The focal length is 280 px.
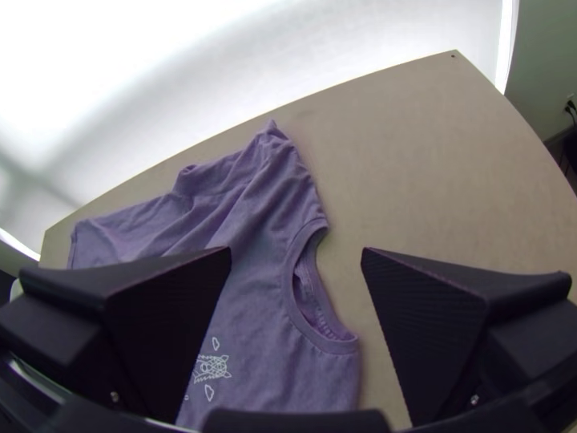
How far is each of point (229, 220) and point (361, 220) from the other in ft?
0.559

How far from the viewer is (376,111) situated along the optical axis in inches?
14.61

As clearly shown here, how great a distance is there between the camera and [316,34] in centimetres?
41.4

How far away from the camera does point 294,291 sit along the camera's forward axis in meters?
0.308

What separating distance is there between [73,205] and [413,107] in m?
0.928

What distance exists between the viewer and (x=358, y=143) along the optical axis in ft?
1.180

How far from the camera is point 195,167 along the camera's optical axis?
16.28 inches

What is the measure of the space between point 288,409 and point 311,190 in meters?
0.269

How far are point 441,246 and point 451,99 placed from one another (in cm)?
23.0

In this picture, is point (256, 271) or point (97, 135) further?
point (97, 135)

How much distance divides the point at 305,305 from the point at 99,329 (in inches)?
10.70

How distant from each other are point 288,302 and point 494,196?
27.2cm

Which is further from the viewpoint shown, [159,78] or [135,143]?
[135,143]

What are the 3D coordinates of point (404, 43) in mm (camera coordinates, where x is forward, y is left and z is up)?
(446, -238, 348)

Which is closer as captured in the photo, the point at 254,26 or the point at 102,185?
the point at 254,26

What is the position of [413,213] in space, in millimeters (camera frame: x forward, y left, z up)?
(292, -142, 1)

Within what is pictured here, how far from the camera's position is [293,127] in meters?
0.415

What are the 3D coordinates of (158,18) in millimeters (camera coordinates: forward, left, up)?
(325, 219, 314)

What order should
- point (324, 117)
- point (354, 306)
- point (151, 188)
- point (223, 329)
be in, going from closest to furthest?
point (354, 306) → point (223, 329) → point (324, 117) → point (151, 188)

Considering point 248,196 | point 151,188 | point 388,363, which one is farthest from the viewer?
point 151,188

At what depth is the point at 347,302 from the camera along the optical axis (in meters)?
0.281

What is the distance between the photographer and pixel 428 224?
0.280 m

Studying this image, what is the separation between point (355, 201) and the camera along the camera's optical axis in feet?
1.071
